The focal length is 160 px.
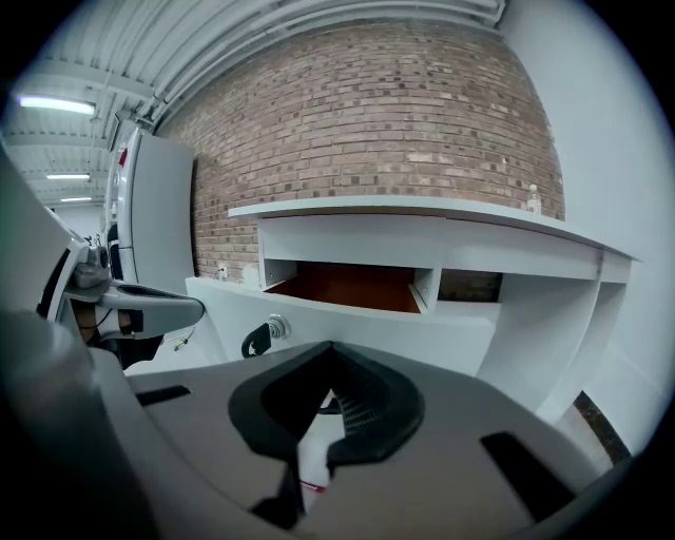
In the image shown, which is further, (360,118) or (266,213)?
(360,118)

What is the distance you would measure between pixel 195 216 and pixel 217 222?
35.7 centimetres

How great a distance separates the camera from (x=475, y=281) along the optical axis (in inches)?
25.24

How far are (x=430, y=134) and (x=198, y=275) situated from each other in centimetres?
197.7

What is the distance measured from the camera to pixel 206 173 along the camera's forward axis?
989mm

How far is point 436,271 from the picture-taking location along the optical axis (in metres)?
0.21

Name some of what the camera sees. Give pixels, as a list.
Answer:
- panel [369,317]

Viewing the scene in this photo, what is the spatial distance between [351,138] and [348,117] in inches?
5.43

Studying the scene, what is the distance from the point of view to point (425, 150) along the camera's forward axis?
601 millimetres

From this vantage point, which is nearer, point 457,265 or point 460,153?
point 457,265

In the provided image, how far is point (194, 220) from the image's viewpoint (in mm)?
1112

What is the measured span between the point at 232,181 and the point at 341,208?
1149mm

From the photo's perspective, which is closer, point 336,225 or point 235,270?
point 336,225

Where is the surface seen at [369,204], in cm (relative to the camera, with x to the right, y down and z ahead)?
(3.9, -6.9, 17.0)

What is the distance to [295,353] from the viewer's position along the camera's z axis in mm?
86

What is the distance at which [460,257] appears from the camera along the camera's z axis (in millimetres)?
214

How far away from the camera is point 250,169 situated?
0.87 meters

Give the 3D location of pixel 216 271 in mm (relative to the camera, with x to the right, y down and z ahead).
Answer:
(-955, 49, 1115)
